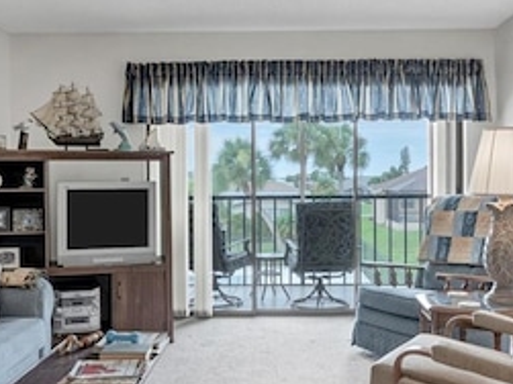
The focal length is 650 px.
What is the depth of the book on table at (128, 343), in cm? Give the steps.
Opposite edges: (97, 345), (164, 345)
True size ~ 28.8 cm
Apparent size = 164 - 97 = 67 px
Depth = focal length * true size / apparent size = 650 * 28.8 / 67 = 279.4 cm
